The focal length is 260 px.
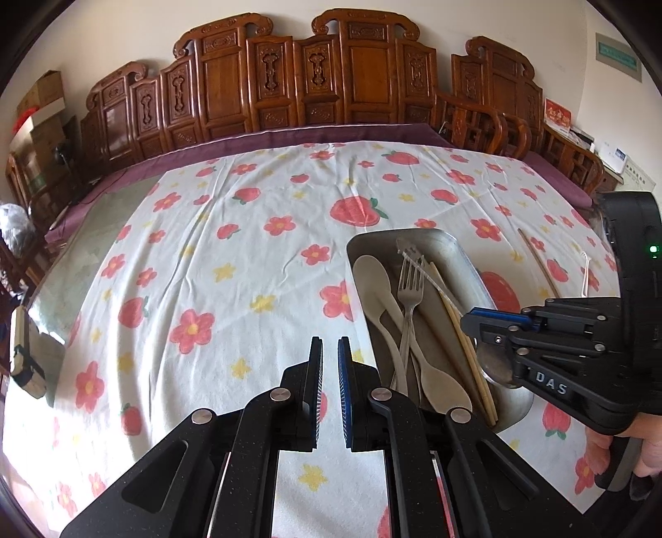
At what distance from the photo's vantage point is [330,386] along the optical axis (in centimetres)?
20.9

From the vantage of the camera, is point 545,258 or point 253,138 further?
point 253,138

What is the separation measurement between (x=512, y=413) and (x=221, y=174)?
0.619 meters

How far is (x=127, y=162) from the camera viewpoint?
3.273 ft

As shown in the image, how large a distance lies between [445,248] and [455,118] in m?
0.966

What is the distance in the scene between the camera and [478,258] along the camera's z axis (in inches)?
12.03

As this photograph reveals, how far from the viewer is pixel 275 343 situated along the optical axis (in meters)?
0.236

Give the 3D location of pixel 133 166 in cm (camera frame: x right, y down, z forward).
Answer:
(-106.6, -62.1, 96.1)

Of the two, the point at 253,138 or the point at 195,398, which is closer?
the point at 195,398

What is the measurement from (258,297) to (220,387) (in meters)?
0.107

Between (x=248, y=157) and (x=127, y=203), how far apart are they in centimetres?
32.9

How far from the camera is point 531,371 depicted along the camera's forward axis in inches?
3.85

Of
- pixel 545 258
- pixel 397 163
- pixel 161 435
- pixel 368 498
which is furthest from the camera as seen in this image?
pixel 397 163

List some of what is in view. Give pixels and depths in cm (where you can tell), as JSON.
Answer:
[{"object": "white strawberry-and-flower printed tablecloth", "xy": [232, 232], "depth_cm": 34.6}, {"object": "rectangular metal tray", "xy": [468, 257]}, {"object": "carved brown wooden chair backs", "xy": [290, 83], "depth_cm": 90.9}]

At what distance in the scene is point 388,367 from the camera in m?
0.204

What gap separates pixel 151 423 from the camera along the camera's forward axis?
0.173 meters

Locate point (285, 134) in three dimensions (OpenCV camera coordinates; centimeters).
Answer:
(-19.2, -62.6, 94.4)

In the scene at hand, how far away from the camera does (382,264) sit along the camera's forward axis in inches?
11.15
